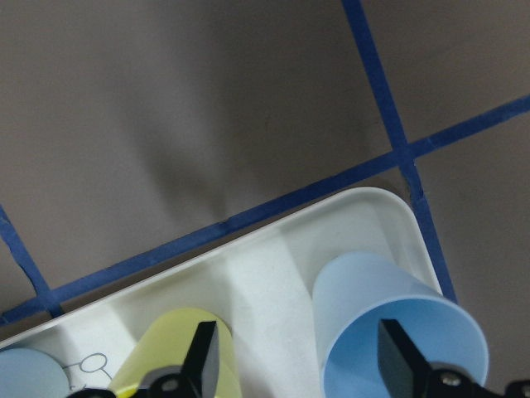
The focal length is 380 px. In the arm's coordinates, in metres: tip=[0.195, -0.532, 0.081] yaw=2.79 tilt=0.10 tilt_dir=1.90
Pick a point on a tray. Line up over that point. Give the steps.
Tray: pixel (265, 264)
Spot straight below the gripper: (279, 265)
Error right in the picture ≈ -0.009 m
Error up in the picture ≈ 0.001 m
Picture right, in the arm's axes = (cos(yaw), sin(yaw)) = (cos(2.79), sin(2.79)) = (-0.939, 0.344)
Picture up, in the arm's axes = (-sin(yaw), cos(yaw)) = (-0.344, -0.939)
Move = error right × picture right + error up × picture up = -0.009 × (-0.939, 0.344) + 0.001 × (-0.344, -0.939) = (0.008, -0.004) m
Goal = tip + move = (0.195, -0.532) + (0.008, -0.004) = (0.203, -0.536) m
Length of the move = √(0.008² + (-0.004)²) = 0.009 m
Lined up to begin with (within 0.02 m)? 0.009 < 0.02, so yes
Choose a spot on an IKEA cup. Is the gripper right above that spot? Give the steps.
IKEA cup: pixel (364, 302)
Spot straight below the gripper: (279, 265)
Error right in the picture ≈ 0.030 m
Error up in the picture ≈ 0.010 m, ignoring height (the point only appears below the landing spot because of the viewpoint)
Picture right, in the arm's axes = (cos(yaw), sin(yaw)) = (cos(2.79), sin(2.79)) = (-0.939, 0.344)
Picture up, in the arm's axes = (-sin(yaw), cos(yaw)) = (-0.344, -0.939)
Move = error right × picture right + error up × picture up = 0.030 × (-0.939, 0.344) + 0.010 × (-0.344, -0.939) = (-0.032, 0.001) m
Goal = tip + move = (0.195, -0.532) + (-0.032, 0.001) = (0.163, -0.531) m
Length of the move = √((-0.032)² + 0.001²) = 0.032 m
Lined up (within 0.02 m)? 0.032 ≥ 0.02, so no
